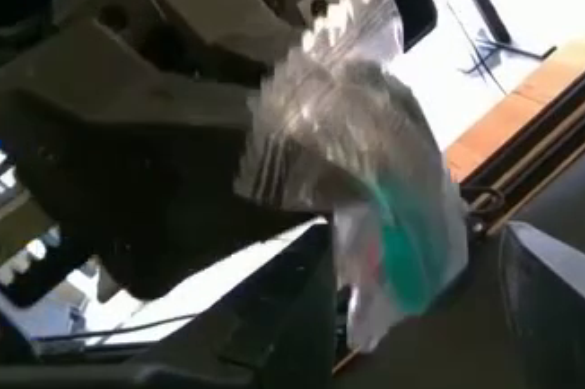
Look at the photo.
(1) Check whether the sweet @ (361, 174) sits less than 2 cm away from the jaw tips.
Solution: nope
